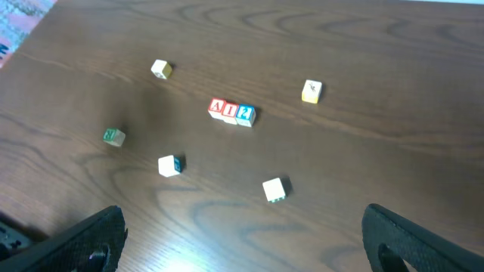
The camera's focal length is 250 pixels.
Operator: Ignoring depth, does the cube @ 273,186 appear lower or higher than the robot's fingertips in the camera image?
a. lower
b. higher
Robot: b.
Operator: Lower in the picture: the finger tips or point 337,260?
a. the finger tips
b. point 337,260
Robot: b.
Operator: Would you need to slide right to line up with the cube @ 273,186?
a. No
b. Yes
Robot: b.
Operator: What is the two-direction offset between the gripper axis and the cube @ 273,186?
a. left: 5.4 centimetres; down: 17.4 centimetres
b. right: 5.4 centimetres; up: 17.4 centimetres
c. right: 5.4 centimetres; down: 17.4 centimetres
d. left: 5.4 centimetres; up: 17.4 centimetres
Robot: c.
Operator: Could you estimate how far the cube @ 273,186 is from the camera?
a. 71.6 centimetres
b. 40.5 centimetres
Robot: b.
